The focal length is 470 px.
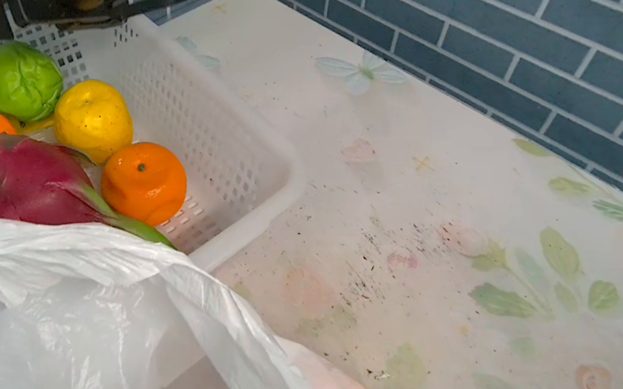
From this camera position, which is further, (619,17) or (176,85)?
(619,17)

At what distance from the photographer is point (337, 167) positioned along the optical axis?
0.510 meters

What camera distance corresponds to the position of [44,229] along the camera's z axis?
0.160 meters

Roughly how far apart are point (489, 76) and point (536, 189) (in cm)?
17.2

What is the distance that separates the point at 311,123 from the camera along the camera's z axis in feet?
1.791

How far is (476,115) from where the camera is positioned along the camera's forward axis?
0.591 meters

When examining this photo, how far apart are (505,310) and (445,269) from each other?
0.055 meters

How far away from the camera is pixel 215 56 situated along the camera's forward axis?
0.601m

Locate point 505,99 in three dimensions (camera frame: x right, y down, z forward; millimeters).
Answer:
(238, -113, 640)

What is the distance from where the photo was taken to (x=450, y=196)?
1.668ft

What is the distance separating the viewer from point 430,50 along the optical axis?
66.5 centimetres

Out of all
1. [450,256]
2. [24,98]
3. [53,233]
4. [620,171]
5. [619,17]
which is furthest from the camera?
[620,171]

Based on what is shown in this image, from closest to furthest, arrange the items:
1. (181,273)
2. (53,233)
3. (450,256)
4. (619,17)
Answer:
(53,233) → (181,273) → (450,256) → (619,17)

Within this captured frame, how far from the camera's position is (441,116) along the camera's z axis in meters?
0.584

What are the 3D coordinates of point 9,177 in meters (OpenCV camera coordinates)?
(-0.229, -0.011, 0.320)

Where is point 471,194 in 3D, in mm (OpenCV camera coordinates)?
(157, -1, 514)

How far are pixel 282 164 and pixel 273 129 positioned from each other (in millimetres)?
30

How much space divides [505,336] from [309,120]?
0.278 m

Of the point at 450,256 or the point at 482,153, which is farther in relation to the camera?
the point at 482,153

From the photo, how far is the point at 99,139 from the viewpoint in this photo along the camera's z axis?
40.7 centimetres

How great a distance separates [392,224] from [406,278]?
0.055 m
